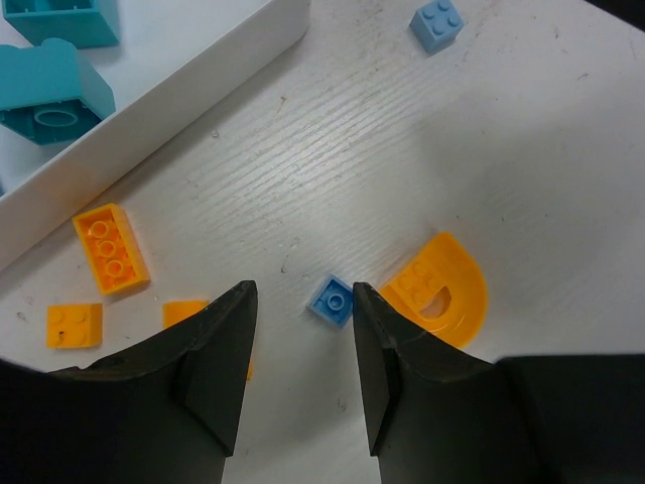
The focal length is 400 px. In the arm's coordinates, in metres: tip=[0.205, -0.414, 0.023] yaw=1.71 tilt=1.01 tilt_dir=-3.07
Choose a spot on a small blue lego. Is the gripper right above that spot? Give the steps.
Small blue lego: at (333, 303)
Spot straight below the gripper: (307, 291)
Gap right in the picture ≈ 0.010 m
Gap up in the picture ≈ -0.004 m
Picture right, in the arm's axes = (cos(yaw), sin(yaw)) = (cos(1.71), sin(1.71)) = (-0.139, 0.990)
Picture up, in the arm's axes = (-sin(yaw), cos(yaw)) = (-0.990, -0.139)
Move = gap right · picture right + gap up · picture up = 0.010 · (-0.139, 0.990) + (-0.004) · (-0.990, -0.139) = (0.003, 0.010) m
Goal = tip + move = (0.205, -0.414) + (0.003, 0.010) = (0.208, -0.404) m
Length of the move = √(0.003² + 0.010²) = 0.010 m
Lined up (within 0.02 m)? 0.010 < 0.02, so yes
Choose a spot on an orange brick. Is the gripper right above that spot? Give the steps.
Orange brick: at (104, 229)
Spot straight below the gripper: (307, 291)
Gap right in the picture ≈ -0.078 m
Gap up in the picture ≈ 0.024 m
Picture right, in the arm's axes = (cos(yaw), sin(yaw)) = (cos(1.71), sin(1.71)) = (-0.139, 0.990)
Picture up, in the arm's axes = (-sin(yaw), cos(yaw)) = (-0.990, -0.139)
Move = gap right · picture right + gap up · picture up = -0.078 · (-0.139, 0.990) + 0.024 · (-0.990, -0.139) = (-0.013, -0.081) m
Goal = tip + move = (0.205, -0.414) + (-0.013, -0.081) = (0.192, -0.495) m
Length of the move = √((-0.013)² + (-0.081)²) = 0.082 m
Lined up (within 0.02 m)? 0.082 ≥ 0.02, so no
